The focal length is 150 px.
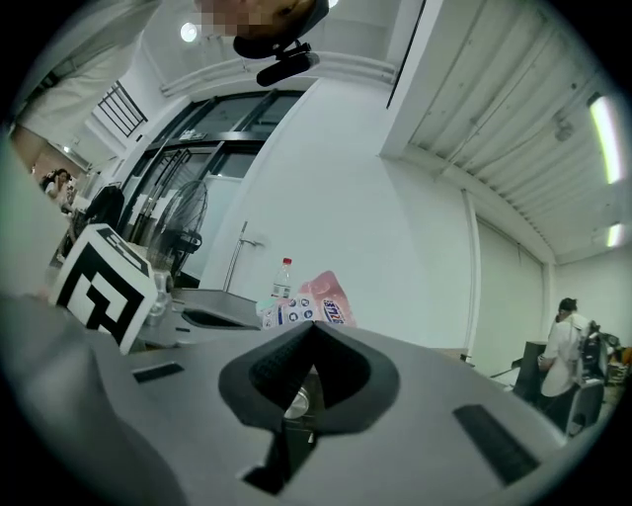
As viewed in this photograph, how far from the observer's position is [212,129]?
2152mm

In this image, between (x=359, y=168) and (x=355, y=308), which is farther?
(x=359, y=168)

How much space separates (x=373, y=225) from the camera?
110.8 centimetres

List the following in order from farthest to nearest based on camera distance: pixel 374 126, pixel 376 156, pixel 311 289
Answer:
1. pixel 374 126
2. pixel 376 156
3. pixel 311 289

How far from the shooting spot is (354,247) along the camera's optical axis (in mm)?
1060

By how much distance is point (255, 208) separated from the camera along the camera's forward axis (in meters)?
1.118

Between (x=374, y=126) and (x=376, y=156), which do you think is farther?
(x=374, y=126)

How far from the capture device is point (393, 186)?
3.981 feet

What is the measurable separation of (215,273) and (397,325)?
137.7 cm

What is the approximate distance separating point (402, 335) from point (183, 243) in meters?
1.633

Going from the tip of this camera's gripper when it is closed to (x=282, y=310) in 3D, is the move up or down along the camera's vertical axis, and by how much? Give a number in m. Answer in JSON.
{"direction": "down", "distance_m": 0.090}

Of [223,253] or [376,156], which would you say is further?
[376,156]

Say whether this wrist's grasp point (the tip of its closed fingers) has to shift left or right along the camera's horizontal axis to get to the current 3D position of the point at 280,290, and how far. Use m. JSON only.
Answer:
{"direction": "left", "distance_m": 0.117}

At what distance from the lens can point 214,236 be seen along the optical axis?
1.390m

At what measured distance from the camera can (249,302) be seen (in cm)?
63.8

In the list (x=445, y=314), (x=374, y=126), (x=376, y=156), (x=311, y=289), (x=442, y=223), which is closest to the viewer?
(x=311, y=289)

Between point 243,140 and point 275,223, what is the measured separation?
159.8 cm

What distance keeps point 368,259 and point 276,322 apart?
0.867 m

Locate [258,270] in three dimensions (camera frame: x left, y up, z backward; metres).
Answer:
(0.413, -0.143, -1.003)

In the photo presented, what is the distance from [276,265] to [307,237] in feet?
0.979

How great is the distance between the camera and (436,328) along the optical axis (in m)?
0.915

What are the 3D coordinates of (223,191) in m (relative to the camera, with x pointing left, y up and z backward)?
(1.112, 0.701, -1.543)

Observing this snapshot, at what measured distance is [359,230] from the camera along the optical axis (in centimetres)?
109.5

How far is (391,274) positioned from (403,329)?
0.420 m

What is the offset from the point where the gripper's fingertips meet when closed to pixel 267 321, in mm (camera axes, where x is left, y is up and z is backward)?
(114, -121, -225)

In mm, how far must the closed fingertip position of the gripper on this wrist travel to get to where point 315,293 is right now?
271

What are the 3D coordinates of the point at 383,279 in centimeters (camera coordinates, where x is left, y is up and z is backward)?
(-47.9, -21.0, -100.9)
